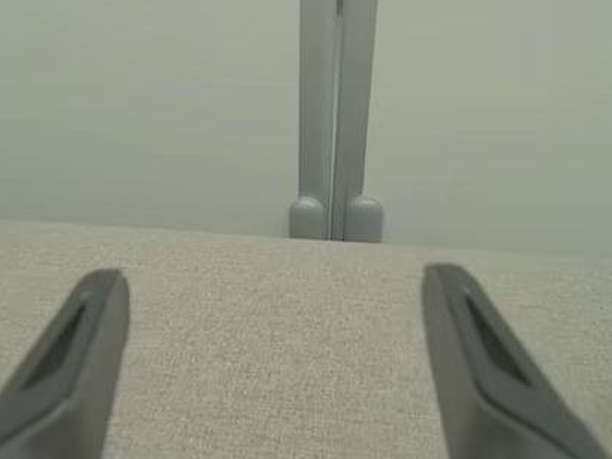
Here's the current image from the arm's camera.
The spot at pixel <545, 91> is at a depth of 670 mm.
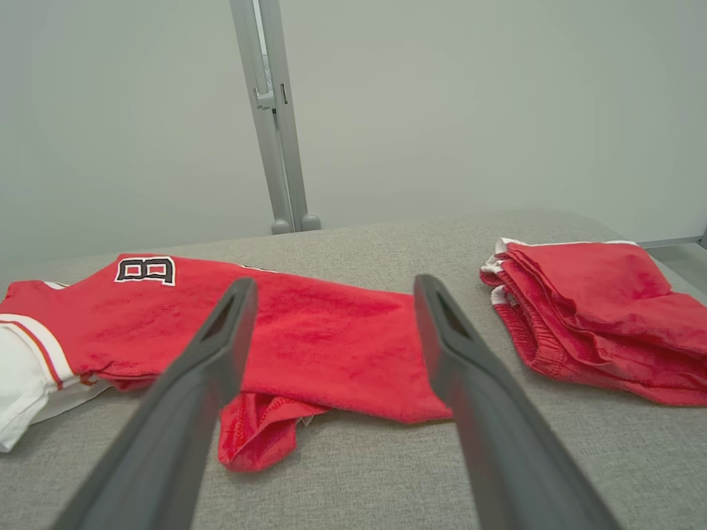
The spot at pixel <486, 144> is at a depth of 715 mm.
